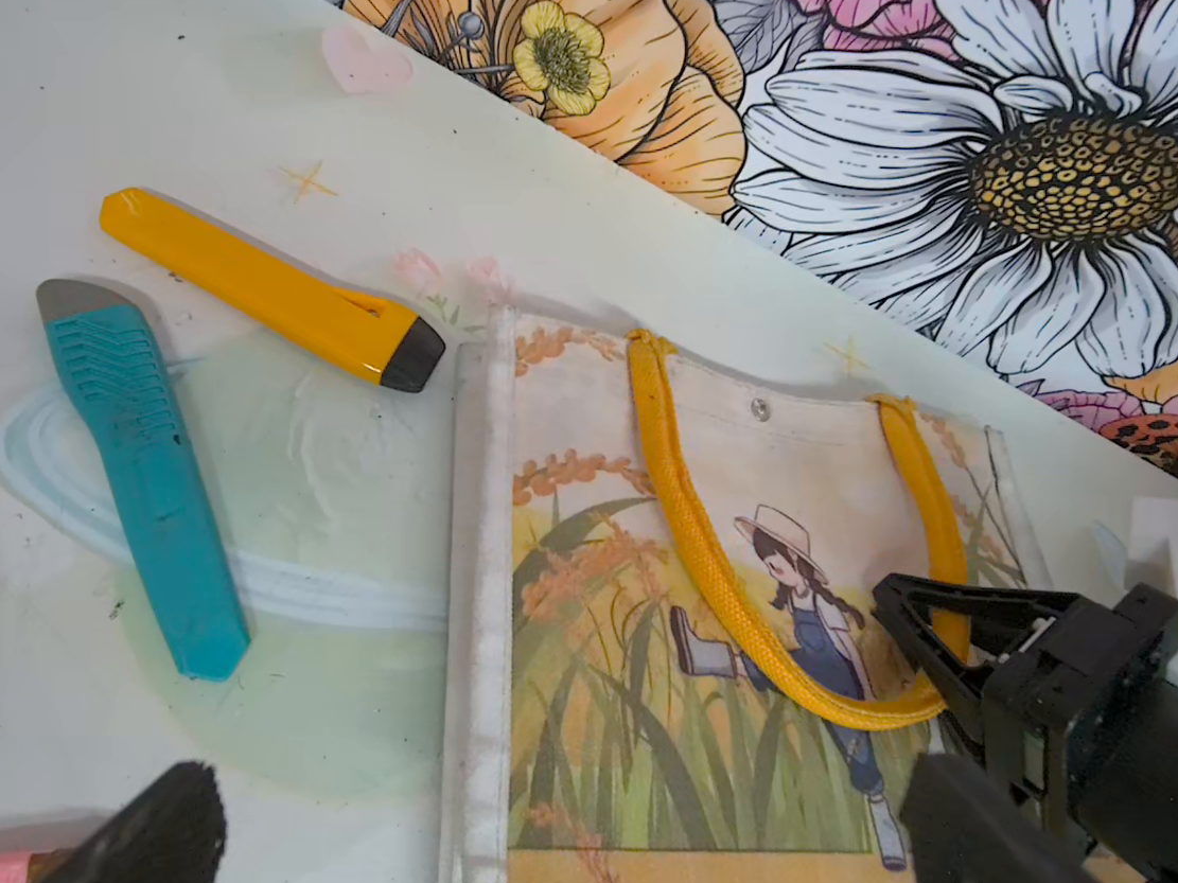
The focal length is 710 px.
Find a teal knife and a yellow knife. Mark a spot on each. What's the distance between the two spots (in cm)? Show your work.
Teal knife: pixel (144, 479), depth ≈ 25.1 cm
Yellow knife: pixel (265, 288), depth ≈ 30.1 cm
Difference in the image plane ≈ 7.3 cm
Depth difference = 30.1 − 25.1 = 5.0 cm
Distance = √(difference in the image plane² + depth difference²) = √(7.3² + 5.0²) = 8.8 cm
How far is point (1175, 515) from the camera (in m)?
0.288
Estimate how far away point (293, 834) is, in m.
0.233
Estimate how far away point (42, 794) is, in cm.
21.5
